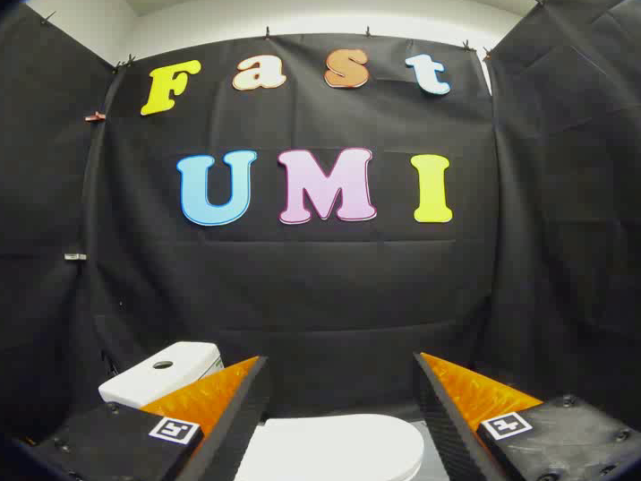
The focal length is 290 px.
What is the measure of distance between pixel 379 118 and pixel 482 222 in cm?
67.5

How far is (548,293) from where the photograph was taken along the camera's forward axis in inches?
32.38

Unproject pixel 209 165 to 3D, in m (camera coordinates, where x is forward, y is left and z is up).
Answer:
(1.049, 0.436, 0.331)

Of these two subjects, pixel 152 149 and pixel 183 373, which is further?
pixel 152 149

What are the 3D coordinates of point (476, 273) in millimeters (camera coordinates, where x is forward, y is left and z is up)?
(1082, -640, -159)

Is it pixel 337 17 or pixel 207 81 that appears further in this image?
pixel 337 17

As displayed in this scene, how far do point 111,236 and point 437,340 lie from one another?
1420 mm

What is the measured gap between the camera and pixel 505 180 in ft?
3.542

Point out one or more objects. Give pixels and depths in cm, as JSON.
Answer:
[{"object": "white tank", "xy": [161, 373], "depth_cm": 48.6}]

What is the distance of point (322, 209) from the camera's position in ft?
3.439

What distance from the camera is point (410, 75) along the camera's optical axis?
121.9cm

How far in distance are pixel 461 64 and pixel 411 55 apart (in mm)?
320

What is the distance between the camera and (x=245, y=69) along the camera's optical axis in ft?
3.876

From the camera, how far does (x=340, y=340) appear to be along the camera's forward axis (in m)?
1.019

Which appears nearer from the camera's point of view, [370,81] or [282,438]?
[282,438]

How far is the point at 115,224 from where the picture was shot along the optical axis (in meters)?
0.994

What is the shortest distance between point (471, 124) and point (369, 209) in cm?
74.8

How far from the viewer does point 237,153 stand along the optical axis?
3.503 ft
